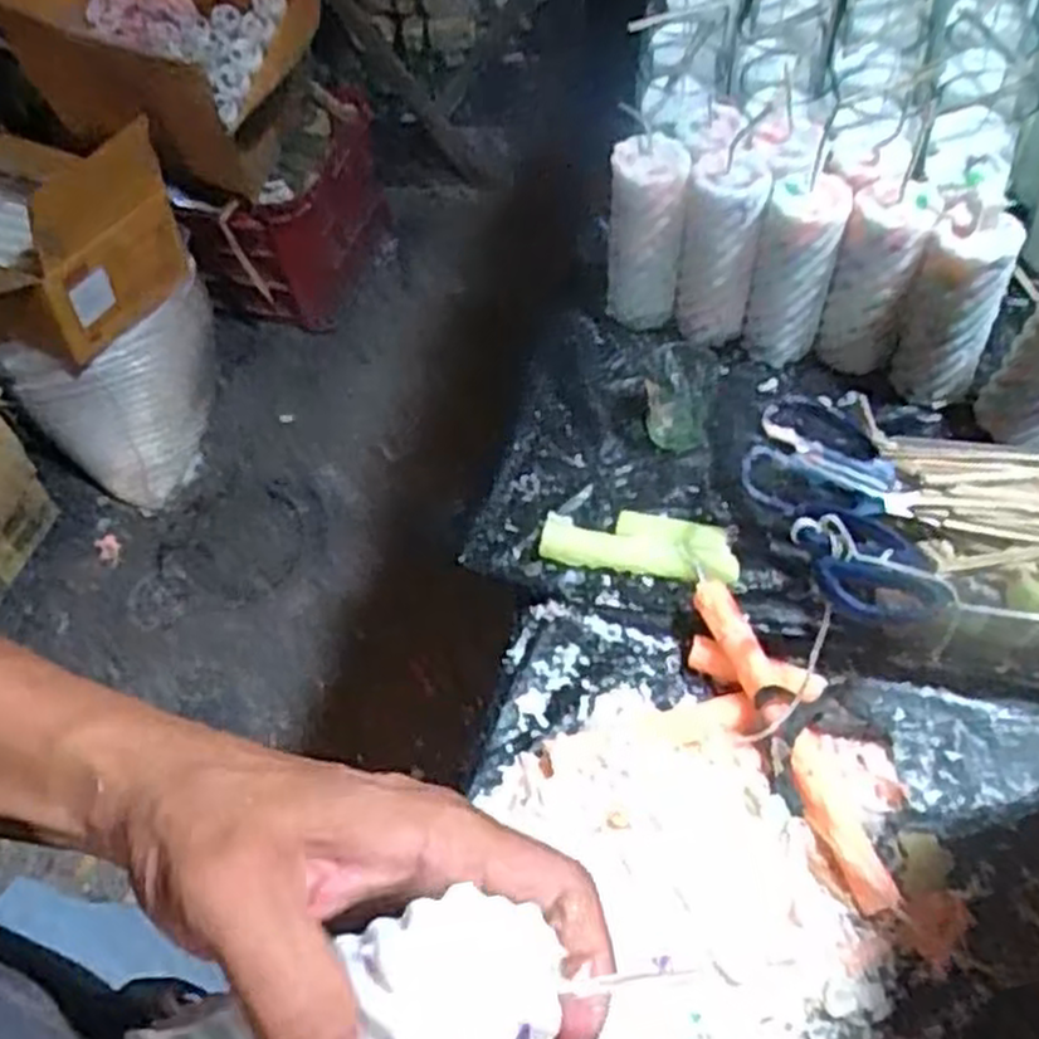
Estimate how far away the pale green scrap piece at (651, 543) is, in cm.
63.9
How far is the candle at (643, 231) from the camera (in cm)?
73.4
